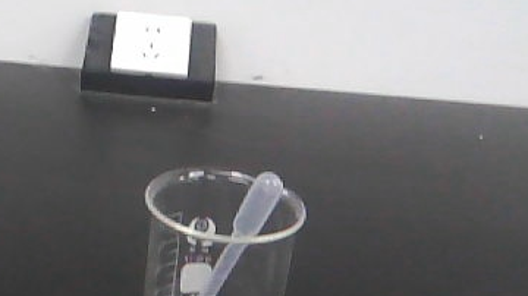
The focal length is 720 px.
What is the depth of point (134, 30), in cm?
81.3
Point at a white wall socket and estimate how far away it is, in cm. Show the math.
Pixel: (150, 41)
Opposite edges: (114, 40), (190, 48)
Size in pixels = √((190 - 114)² + (48 - 40)²) = 76 px
Physical size ≈ 8.5 cm
Distance = focal length × physical size / size in pixels = 720 × 8.5 / 76 = 80.5 cm
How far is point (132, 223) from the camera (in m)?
0.517
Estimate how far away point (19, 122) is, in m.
0.683
